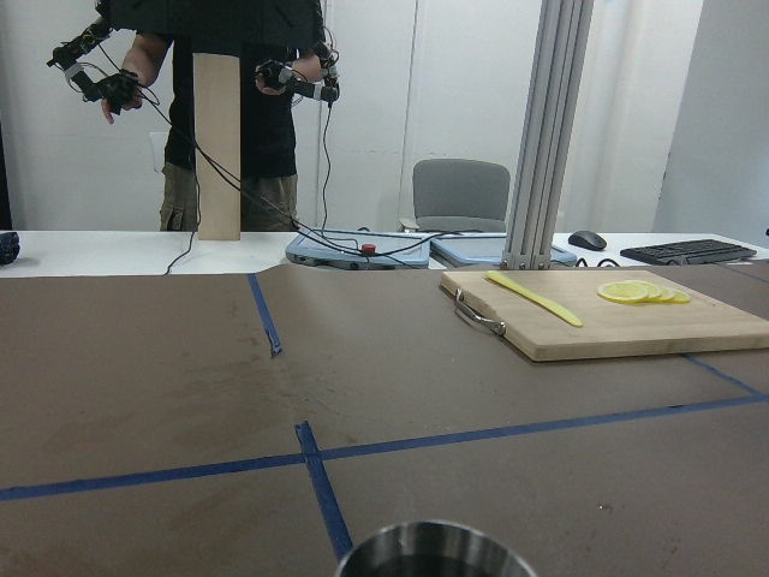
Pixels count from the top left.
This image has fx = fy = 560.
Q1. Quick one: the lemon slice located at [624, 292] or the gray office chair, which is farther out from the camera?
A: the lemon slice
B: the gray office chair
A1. B

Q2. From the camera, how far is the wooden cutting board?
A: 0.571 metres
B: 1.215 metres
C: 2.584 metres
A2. A

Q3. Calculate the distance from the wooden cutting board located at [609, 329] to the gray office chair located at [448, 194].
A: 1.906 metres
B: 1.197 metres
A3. A

